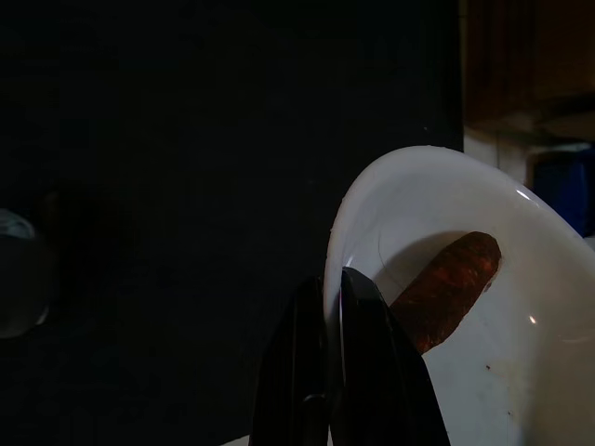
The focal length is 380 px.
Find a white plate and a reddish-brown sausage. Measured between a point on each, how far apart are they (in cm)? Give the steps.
White plate: at (483, 380), depth ≈ 14.7 cm
Reddish-brown sausage: at (445, 289), depth ≈ 13.7 cm
Gap in the image plane ≈ 4.2 cm
Depth gap = 14.7 − 13.7 = 1.0 cm
Total distance = √(gap in the image plane² + depth gap²) = √(4.2² + 1.0²) = 4.3 cm
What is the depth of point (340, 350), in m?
0.080
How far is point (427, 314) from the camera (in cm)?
12.5
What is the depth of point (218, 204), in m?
0.617
